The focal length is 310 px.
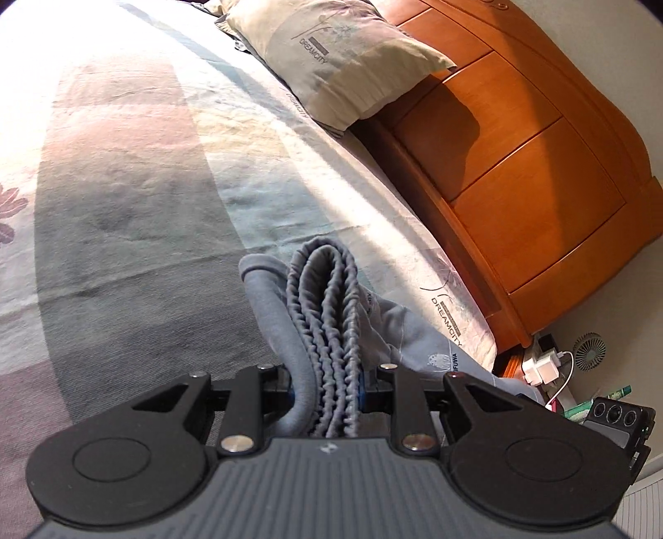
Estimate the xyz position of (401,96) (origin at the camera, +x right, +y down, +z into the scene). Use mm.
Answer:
(196, -491, 707)

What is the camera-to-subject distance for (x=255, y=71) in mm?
662

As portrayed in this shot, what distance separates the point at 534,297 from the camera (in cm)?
58.6

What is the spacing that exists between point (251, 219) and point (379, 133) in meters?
0.531

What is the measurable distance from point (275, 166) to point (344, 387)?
0.453 m

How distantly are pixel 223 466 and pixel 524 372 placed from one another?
75.8 centimetres

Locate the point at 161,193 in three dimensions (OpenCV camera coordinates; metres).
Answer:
(-0.199, -0.104, 0.322)

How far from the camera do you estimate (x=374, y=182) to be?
2.199ft

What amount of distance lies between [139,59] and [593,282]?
3.544 ft

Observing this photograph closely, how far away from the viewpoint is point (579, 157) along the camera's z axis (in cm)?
49.8

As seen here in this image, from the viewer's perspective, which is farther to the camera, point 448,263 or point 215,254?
point 448,263

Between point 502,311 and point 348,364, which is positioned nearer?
point 348,364

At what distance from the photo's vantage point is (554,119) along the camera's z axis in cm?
51.9

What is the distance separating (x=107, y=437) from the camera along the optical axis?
51 millimetres

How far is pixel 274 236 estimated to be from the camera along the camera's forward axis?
0.399 m

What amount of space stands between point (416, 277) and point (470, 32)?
732 millimetres

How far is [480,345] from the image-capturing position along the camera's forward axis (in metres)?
0.578

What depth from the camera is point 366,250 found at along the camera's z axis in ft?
1.657

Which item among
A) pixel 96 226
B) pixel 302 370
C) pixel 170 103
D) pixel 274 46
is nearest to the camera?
pixel 302 370

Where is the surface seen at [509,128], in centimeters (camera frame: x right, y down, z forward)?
(43.4, -36.1, 57.9)

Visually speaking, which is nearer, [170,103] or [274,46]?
[170,103]

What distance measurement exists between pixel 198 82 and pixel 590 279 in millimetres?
929

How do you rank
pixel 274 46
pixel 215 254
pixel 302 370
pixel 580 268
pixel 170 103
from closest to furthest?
pixel 302 370, pixel 215 254, pixel 170 103, pixel 580 268, pixel 274 46
